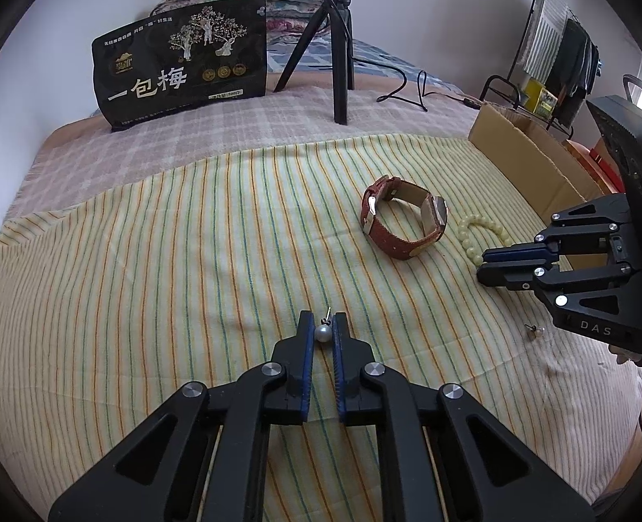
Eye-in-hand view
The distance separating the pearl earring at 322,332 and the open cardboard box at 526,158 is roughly 11.2 in.
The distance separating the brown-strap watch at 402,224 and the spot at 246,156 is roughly 5.3 in.
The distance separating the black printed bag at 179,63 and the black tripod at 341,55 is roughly 7.8 in.
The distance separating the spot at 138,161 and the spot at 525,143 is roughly 15.9 in.
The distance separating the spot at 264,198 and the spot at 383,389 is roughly 5.6 in.
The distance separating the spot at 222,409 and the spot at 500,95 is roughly 85.3 in.
